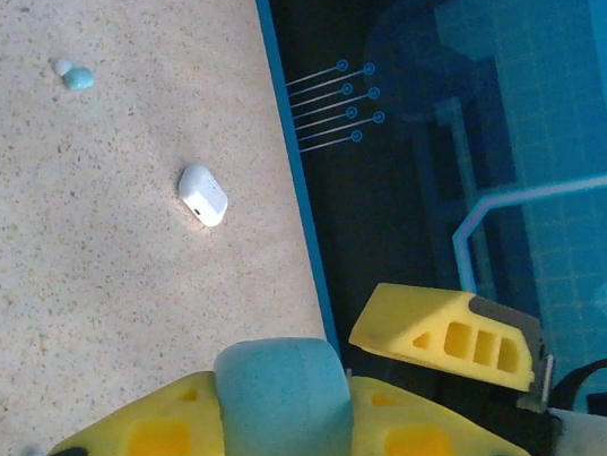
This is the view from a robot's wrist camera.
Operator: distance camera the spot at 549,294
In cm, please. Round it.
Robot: 61
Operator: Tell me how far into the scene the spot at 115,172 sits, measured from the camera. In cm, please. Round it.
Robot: 34
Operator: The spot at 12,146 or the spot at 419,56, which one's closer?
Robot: spot at 12,146
